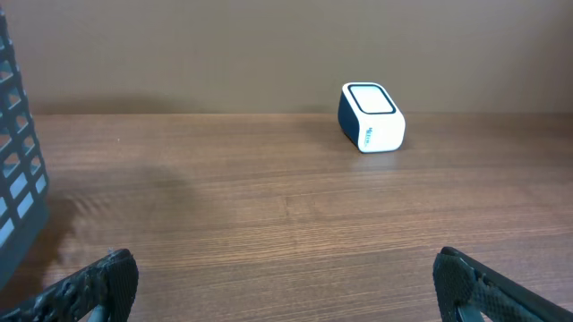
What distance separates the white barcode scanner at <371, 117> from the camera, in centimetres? I'd say 47.9 centimetres.
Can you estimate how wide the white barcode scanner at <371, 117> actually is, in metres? 0.112 metres
